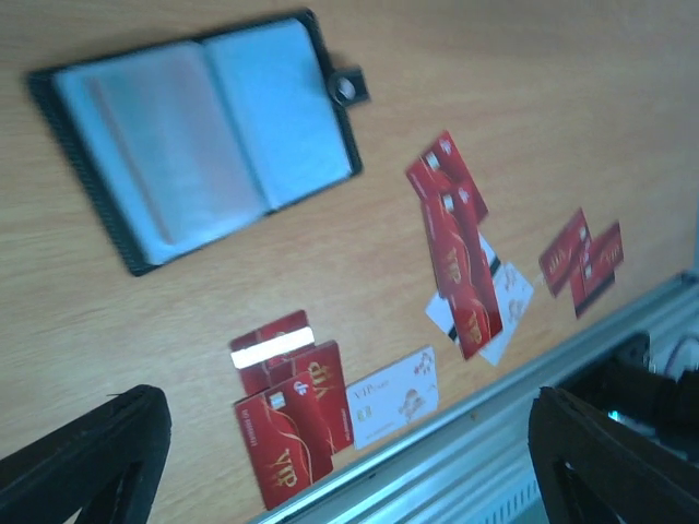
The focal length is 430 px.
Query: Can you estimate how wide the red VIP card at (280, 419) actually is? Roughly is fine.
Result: 48 mm
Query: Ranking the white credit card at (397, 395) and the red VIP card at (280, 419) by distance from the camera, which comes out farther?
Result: The white credit card
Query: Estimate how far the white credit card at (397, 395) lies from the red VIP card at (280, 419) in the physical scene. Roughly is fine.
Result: 100 mm
